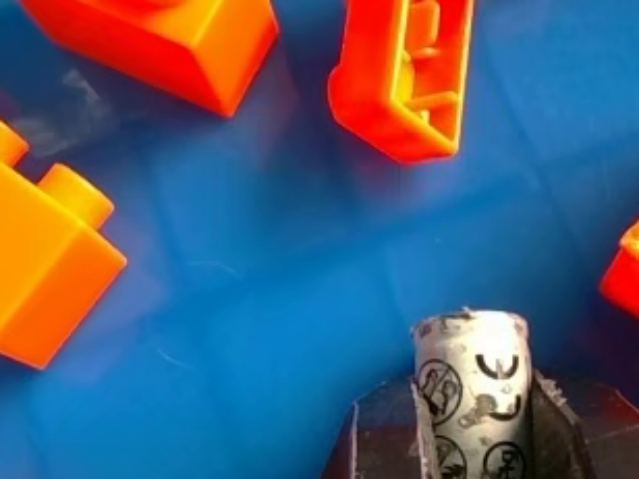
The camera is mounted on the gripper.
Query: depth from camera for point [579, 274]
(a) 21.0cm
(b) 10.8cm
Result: (b) 10.8cm
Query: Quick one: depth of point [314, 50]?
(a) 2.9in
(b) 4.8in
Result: (b) 4.8in
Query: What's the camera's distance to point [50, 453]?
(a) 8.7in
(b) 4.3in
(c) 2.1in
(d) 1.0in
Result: (b) 4.3in
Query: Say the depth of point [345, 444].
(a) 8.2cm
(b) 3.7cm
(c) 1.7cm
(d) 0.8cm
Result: (a) 8.2cm
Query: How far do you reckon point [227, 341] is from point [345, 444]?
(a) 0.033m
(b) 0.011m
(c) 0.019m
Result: (a) 0.033m
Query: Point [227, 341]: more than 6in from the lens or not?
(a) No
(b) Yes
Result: (a) No
